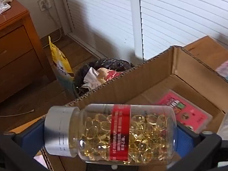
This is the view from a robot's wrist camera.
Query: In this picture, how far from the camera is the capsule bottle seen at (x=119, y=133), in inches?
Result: Around 4.8 in
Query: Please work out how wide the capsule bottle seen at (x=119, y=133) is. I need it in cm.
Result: Around 4.1 cm
